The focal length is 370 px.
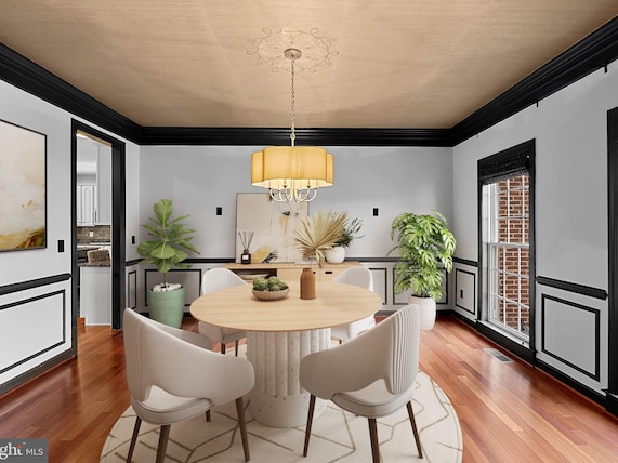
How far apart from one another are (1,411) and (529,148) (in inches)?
180

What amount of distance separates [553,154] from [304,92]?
220cm

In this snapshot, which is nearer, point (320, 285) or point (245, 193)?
point (320, 285)

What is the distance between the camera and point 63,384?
2994mm

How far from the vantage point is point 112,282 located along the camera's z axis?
14.8ft

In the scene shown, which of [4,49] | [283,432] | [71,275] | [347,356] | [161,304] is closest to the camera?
[347,356]

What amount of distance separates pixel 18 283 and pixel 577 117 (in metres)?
4.42

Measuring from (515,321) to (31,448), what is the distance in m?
4.14

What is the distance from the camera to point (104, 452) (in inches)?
81.6

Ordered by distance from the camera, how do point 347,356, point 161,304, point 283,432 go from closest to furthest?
point 347,356
point 283,432
point 161,304

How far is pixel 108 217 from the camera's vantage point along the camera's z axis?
634 cm

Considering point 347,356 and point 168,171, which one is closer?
point 347,356

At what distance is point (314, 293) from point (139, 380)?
1128 mm

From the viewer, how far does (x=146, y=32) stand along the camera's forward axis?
7.90ft

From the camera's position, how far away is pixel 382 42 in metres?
2.48

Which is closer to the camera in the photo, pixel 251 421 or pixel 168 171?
pixel 251 421

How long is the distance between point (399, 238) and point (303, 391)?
307 cm

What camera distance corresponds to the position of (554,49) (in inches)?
101

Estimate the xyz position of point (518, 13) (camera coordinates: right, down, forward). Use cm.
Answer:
(122, -127, 213)

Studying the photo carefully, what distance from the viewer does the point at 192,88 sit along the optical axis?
339cm

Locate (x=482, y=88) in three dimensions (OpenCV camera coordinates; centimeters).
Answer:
(159, -132, 337)

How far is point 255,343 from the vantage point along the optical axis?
7.40ft

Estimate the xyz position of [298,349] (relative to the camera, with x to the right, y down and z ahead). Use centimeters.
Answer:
(-6, 71, 223)
